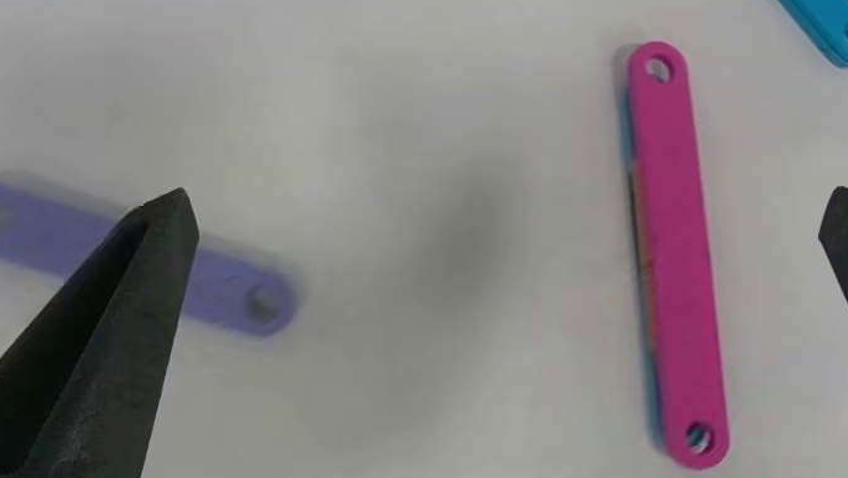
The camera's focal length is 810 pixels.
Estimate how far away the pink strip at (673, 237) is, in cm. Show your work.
Physical size: about 12.9 cm
Endpoints: (653, 42), (697, 468)
Size in the image = sqrt((697 - 653)^2 + (468 - 42)^2) = 428 px
Distance from the camera = focal length * physical size / size in the image = 810 * 12.9 / 428 = 24.4 cm
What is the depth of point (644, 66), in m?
0.248
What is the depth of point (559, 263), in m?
0.242
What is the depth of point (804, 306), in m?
0.261
